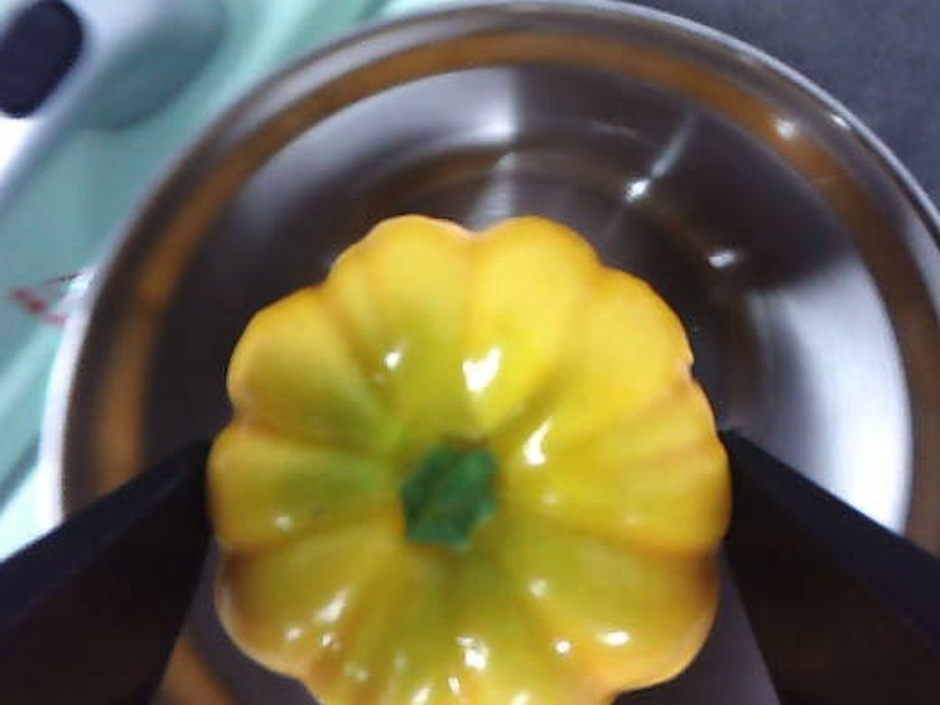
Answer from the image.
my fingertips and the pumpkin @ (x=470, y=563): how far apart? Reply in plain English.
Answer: Right now, the pumpkin @ (x=470, y=563) is 2.9 centimetres from the gripper tips.
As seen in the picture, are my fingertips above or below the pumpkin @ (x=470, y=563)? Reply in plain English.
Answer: The fingertips appear above the pumpkin @ (x=470, y=563) in the picture.
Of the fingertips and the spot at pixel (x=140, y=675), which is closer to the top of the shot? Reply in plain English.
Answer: The fingertips are nearer the top of the shot than the spot at pixel (x=140, y=675).
